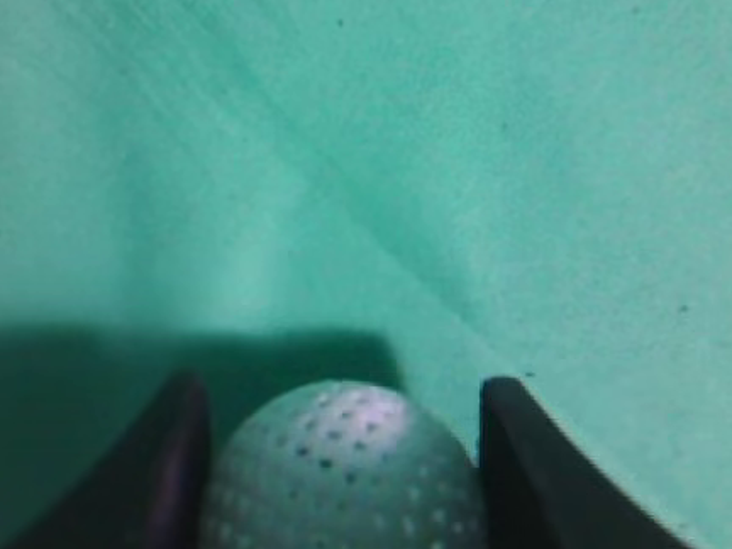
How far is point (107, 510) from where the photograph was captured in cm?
8.3

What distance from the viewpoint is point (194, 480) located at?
101 mm

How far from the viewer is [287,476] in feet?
0.35

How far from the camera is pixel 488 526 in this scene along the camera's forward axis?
4.25 inches

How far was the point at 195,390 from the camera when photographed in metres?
0.11

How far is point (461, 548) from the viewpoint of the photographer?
4.28 inches

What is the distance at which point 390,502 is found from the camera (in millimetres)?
106

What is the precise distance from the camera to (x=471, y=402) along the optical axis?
0.14 meters
